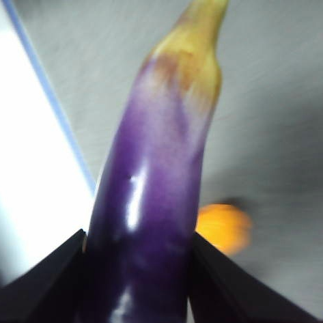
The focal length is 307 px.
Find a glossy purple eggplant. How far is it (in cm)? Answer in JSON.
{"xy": [147, 205], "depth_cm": 8.8}
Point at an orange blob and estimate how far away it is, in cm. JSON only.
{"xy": [223, 228], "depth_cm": 27.1}
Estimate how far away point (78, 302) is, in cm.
10.3
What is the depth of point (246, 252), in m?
0.31
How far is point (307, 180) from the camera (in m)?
0.29
